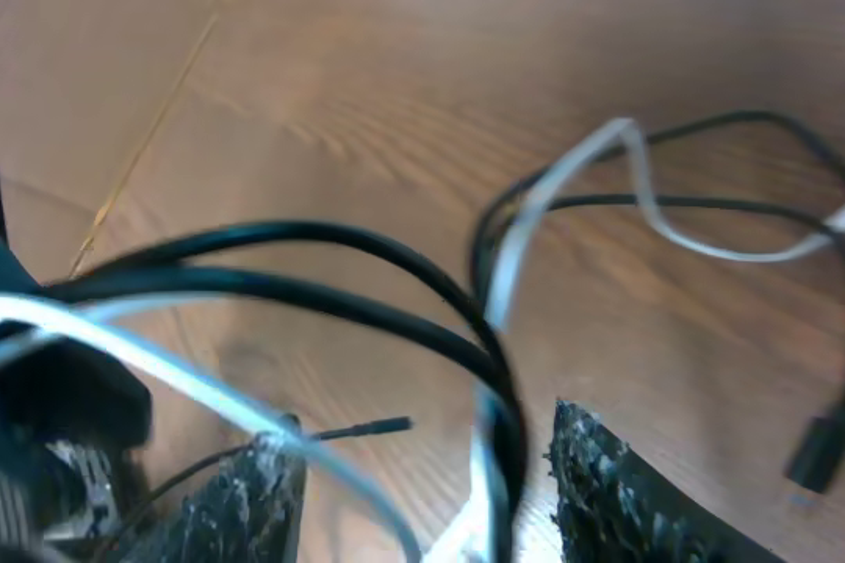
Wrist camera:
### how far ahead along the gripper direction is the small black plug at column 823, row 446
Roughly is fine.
approximately 0.08 meters

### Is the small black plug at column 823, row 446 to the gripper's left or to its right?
right

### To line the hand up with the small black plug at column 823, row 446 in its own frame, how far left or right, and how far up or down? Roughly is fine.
0.16 meters right, 0.07 meters down

